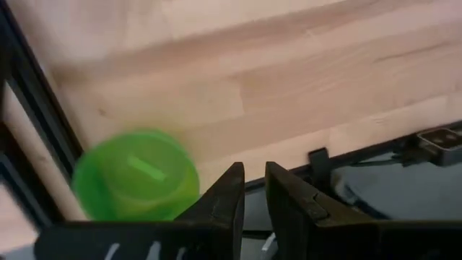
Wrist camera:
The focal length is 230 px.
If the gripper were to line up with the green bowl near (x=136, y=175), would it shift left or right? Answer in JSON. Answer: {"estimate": "left"}
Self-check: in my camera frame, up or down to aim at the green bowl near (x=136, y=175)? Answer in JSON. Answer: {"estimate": "down"}
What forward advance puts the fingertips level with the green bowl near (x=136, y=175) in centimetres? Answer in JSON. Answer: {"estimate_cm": 14}
